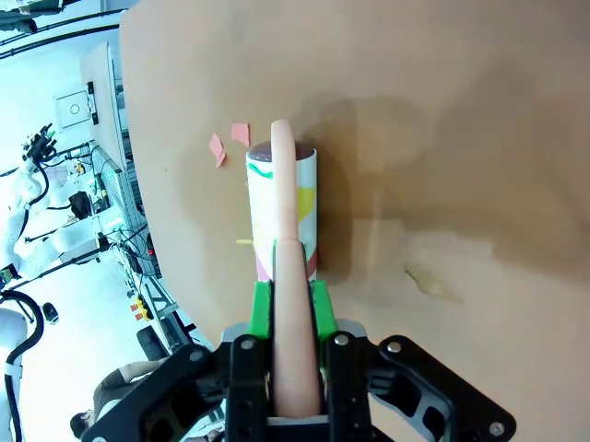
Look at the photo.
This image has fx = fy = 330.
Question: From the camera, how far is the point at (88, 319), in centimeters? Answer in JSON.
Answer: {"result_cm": 294}

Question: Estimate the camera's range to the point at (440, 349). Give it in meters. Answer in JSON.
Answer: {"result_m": 0.18}

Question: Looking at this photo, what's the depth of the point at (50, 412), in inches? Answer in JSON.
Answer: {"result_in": 83}

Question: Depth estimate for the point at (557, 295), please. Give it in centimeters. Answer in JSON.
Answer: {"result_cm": 11}

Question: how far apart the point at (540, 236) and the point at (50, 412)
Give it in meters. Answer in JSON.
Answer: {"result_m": 3.52}

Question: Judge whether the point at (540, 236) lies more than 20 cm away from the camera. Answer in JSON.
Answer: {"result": false}

